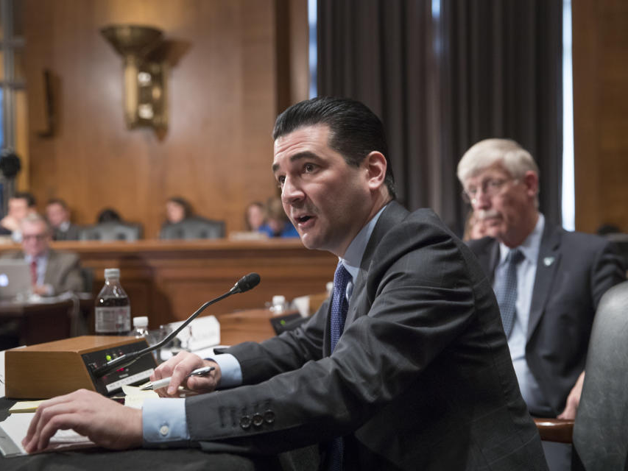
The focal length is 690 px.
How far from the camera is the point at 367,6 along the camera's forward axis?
7.80 metres

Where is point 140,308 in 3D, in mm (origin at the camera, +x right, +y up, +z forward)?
(-1295, -548, 5126)

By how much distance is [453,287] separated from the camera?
1264 mm

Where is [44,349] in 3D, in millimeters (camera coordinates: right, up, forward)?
(-588, -250, 1492)

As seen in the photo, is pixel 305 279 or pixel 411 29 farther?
pixel 411 29

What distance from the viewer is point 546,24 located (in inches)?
297

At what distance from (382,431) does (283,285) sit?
3667mm

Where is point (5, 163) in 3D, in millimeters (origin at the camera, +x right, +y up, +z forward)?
(-3796, 892, 8407)

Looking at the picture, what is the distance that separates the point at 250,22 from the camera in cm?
836

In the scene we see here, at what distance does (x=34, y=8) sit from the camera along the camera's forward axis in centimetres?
917

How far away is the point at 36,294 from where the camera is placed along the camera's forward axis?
199 inches

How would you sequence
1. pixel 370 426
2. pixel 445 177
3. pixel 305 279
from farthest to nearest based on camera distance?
pixel 445 177
pixel 305 279
pixel 370 426

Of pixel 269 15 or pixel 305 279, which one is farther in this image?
pixel 269 15

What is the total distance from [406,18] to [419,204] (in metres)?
2.13

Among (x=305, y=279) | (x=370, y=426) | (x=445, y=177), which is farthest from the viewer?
(x=445, y=177)

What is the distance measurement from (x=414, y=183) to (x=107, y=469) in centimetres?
698

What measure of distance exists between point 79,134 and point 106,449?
8484 mm

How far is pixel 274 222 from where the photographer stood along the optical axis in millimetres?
7057

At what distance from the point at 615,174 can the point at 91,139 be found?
6.36 meters

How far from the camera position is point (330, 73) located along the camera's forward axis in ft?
26.0

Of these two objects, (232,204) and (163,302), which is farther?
(232,204)

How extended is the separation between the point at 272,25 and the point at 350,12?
3.31 feet

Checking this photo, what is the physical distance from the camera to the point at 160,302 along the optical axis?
204 inches
